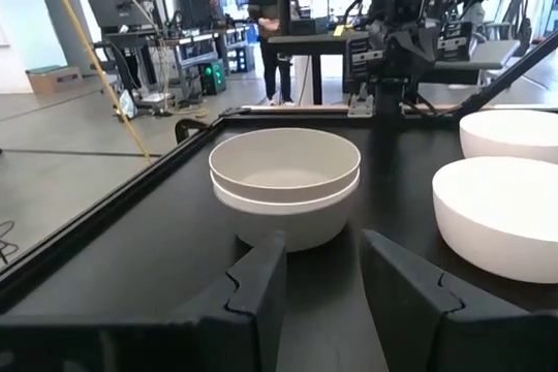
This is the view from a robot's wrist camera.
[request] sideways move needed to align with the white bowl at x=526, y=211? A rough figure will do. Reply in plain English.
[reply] It comes to 0.24m to the right.
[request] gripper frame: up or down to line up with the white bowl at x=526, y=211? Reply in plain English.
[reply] Go down.
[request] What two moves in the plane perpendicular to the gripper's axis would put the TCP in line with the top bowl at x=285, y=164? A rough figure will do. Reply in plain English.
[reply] It's 0.02m to the left and 0.06m down.
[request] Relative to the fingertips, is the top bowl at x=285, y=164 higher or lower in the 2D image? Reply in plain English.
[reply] In the 2D image, the top bowl at x=285, y=164 appears higher than the fingertips.
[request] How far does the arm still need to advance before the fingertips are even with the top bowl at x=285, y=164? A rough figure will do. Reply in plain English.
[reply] Around 0.32m forward.
